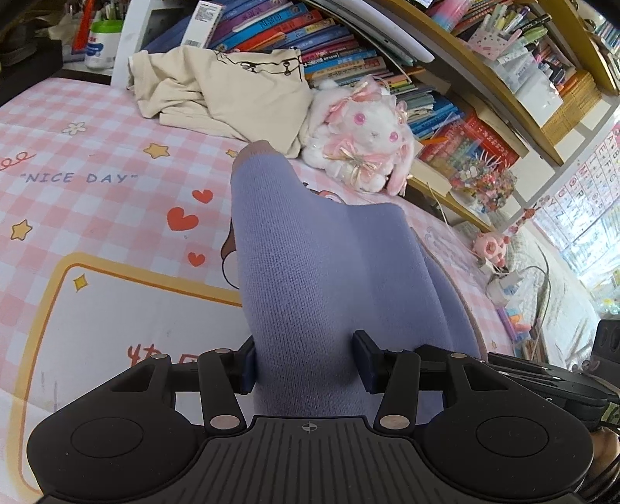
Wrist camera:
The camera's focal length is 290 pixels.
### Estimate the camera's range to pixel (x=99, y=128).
Around 28.4 cm.

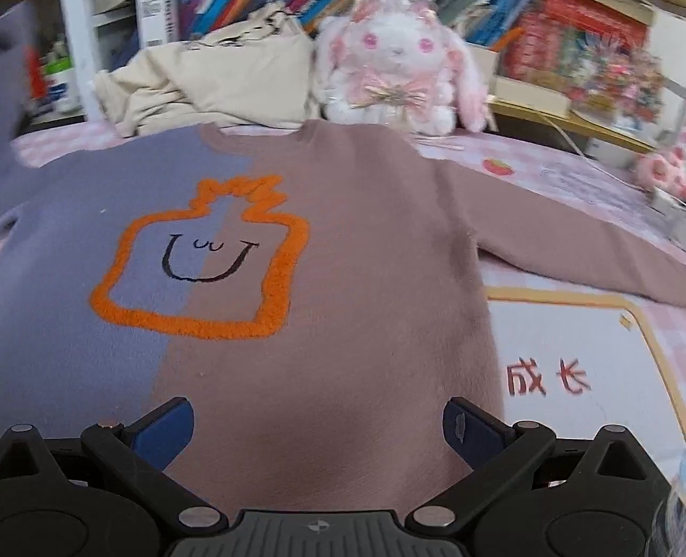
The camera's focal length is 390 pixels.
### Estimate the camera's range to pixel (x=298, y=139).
Around 40.8 cm.

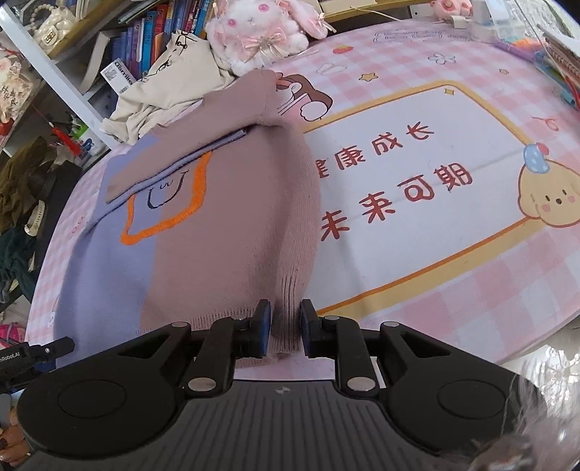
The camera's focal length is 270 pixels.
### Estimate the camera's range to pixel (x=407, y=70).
Around 27.7 cm.

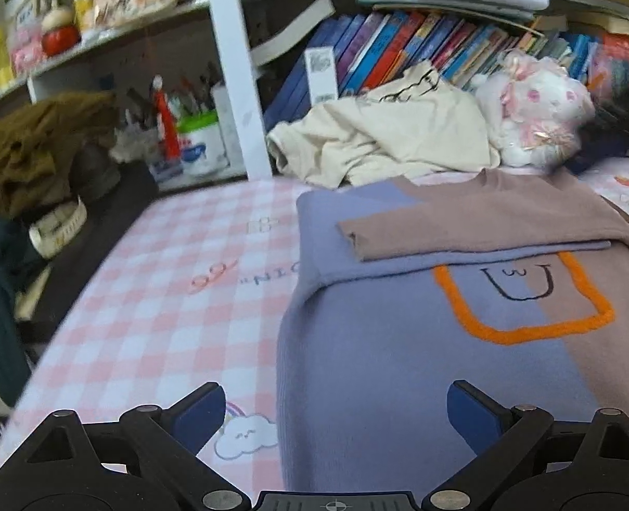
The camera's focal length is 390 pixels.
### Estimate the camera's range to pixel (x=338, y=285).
Around 32.1 cm.

